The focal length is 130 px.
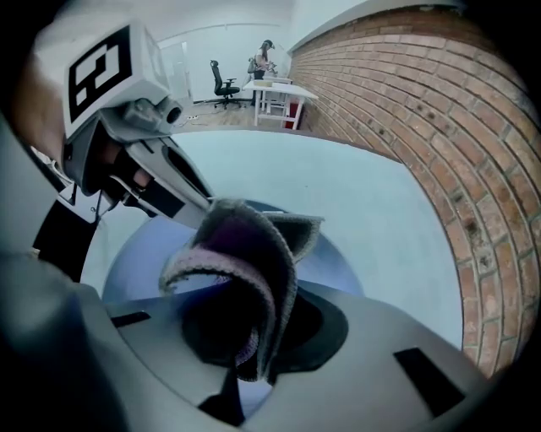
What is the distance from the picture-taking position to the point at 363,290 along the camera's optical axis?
118 millimetres

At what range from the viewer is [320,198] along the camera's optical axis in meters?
0.184

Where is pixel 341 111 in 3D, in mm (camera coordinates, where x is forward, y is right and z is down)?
(654, 478, -682)

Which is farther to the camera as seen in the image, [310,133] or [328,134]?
[328,134]

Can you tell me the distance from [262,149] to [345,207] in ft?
0.603

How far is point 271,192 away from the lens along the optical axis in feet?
0.595

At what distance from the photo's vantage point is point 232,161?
0.210 metres

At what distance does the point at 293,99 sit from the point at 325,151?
1043 millimetres

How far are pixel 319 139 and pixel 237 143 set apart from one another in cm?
20.1

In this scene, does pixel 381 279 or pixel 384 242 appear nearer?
pixel 381 279

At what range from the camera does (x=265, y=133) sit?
0.898ft

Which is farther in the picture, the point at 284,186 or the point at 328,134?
the point at 328,134

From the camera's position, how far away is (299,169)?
0.706ft

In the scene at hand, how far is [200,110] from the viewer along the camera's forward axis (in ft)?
7.502

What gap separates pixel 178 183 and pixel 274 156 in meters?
0.184

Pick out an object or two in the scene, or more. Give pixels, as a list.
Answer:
- blue plate (144,252)
- folded grey cloth (254,261)

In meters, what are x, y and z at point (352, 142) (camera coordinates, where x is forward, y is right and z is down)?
(0.315, 0.244, -0.213)

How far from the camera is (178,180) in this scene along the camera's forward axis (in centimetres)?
8.3
